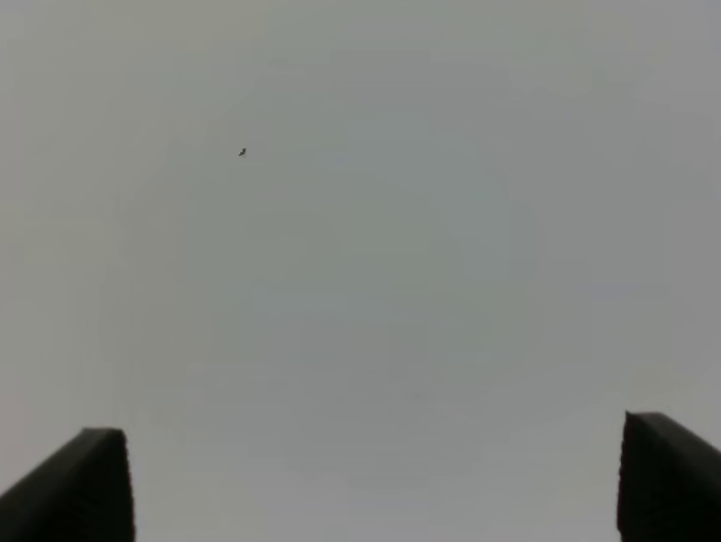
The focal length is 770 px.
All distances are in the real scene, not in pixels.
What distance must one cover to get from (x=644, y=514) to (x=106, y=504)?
7.5cm

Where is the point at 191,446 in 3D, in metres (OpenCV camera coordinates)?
(-0.075, 0.078, 0.344)

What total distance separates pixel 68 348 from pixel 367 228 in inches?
5.72

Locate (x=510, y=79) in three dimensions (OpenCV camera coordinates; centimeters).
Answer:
(7.1, -9.1, 36.7)

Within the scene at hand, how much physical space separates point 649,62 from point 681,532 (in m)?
0.32

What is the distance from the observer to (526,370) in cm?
35.2

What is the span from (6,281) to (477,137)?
0.742 ft

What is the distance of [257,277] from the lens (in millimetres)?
353

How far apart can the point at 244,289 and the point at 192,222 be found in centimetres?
4.0

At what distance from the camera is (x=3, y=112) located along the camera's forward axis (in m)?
0.36

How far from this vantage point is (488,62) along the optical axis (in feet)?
1.21

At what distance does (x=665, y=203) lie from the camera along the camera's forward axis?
362mm

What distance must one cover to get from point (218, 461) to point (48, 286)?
0.11m

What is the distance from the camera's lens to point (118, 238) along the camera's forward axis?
13.92 inches

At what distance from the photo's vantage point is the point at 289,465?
0.34 m

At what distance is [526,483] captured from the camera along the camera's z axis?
0.35 m

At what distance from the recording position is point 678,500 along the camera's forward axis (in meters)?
0.10

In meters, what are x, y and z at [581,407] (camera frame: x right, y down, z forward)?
(0.099, 0.061, 0.350)
